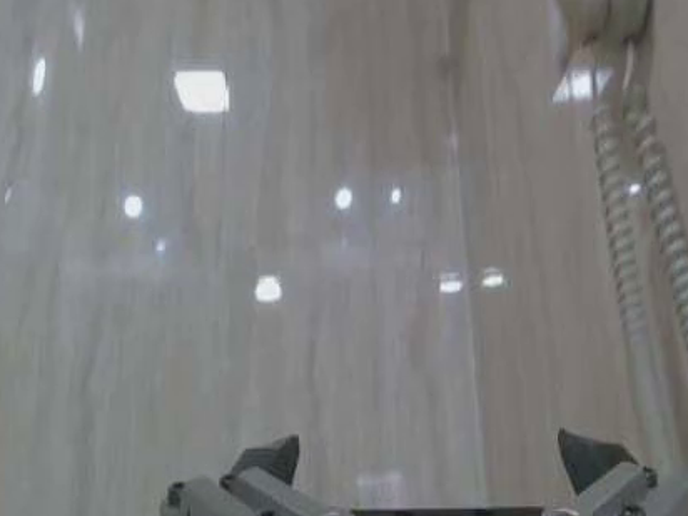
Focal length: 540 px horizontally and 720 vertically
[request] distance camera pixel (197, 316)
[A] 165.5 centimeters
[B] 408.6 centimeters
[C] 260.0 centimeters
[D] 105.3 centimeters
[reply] [D] 105.3 centimeters
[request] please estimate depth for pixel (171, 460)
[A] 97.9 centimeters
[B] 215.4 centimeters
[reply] [A] 97.9 centimeters
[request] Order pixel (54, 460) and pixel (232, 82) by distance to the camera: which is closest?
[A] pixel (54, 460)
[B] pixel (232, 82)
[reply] [A] pixel (54, 460)
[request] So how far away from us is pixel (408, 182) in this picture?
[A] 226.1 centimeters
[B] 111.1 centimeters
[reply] [B] 111.1 centimeters
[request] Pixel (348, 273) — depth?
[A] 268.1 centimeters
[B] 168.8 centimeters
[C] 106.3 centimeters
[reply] [C] 106.3 centimeters
